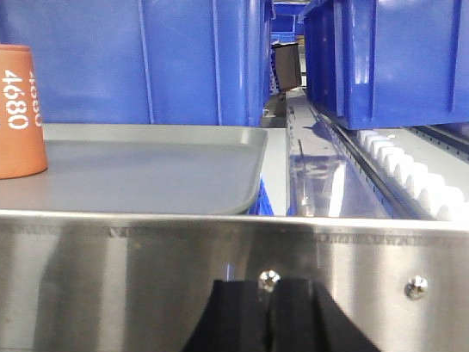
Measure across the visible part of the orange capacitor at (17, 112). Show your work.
Real size: about 8.3 cm
Edges: (17, 45), (17, 177)
Apparent size = 177 - 45 = 132 px
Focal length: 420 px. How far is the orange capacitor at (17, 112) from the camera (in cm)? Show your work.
Depth = focal length * real size / apparent size = 420 * 8.3 / 132 = 26.4 cm
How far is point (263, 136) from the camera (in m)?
0.395
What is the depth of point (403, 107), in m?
0.536
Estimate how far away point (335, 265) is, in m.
0.139
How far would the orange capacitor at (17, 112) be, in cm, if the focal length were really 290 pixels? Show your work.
Depth = focal length * real size / apparent size = 290 * 8.3 / 132 = 18.2 cm
